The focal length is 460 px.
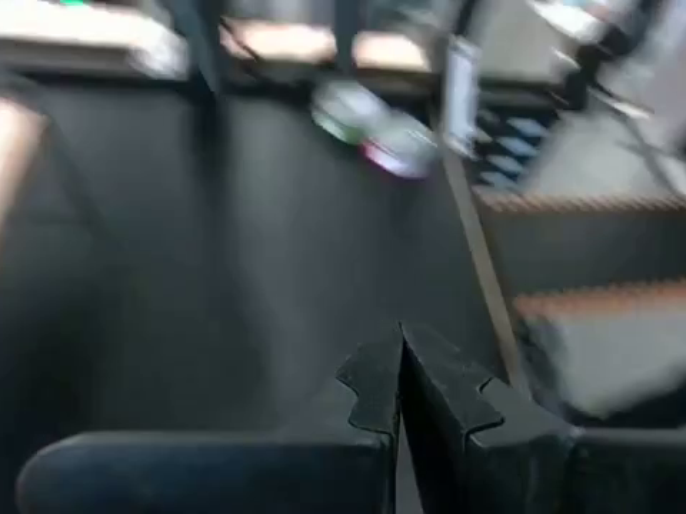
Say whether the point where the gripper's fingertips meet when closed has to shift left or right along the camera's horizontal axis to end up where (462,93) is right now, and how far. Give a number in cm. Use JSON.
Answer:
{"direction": "right", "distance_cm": 16.0}

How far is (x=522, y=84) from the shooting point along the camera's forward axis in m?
0.78

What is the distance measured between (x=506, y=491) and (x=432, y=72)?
79.7 cm

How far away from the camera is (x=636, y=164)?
2.12 m

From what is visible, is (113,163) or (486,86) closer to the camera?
(113,163)

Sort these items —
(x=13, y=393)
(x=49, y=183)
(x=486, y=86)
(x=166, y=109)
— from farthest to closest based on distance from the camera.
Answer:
(x=486, y=86), (x=166, y=109), (x=49, y=183), (x=13, y=393)

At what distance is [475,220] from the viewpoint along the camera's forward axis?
598mm

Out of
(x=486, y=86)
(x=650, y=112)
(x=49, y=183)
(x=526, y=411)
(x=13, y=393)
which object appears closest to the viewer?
(x=526, y=411)

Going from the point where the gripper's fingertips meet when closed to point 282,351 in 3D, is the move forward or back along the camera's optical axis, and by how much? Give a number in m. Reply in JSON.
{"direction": "forward", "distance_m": 0.355}

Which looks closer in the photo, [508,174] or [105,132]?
[105,132]

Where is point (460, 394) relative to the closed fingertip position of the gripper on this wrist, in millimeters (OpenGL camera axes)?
(3, 0, 41)

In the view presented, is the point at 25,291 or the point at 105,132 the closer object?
the point at 25,291

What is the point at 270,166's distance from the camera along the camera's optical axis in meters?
0.61

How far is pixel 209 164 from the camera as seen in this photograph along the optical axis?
0.59m

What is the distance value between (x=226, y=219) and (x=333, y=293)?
157 millimetres

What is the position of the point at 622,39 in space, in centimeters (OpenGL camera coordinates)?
(41.3, 32.2, -66.5)

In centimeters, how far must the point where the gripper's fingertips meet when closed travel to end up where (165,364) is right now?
38.8

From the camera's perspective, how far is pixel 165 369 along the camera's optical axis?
439mm

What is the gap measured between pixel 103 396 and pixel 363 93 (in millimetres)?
509

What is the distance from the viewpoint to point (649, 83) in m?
2.50

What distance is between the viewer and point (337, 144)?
2.119 ft

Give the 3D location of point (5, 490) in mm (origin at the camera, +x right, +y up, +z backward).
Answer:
(-266, -184, -369)

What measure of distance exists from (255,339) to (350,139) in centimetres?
32.1

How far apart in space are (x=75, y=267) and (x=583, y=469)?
542 millimetres

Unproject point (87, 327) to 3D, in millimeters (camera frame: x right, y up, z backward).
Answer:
(-246, -68, -453)

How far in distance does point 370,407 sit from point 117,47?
0.78 meters

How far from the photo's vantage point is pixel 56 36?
0.68 meters
